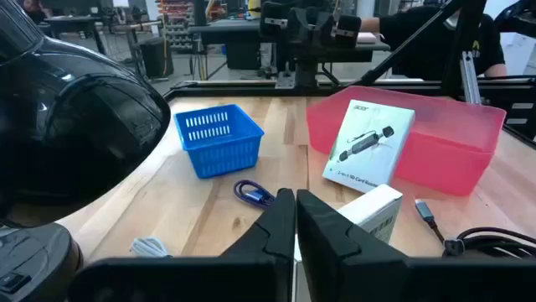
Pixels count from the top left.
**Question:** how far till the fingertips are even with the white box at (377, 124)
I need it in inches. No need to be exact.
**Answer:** 9

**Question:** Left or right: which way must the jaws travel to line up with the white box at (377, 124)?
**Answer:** right

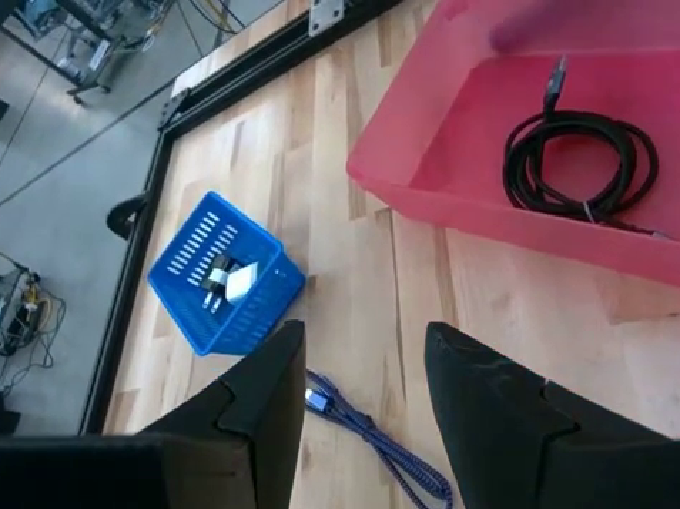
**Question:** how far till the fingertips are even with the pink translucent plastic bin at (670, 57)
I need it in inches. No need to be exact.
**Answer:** 10

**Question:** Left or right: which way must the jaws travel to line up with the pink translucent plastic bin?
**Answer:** right

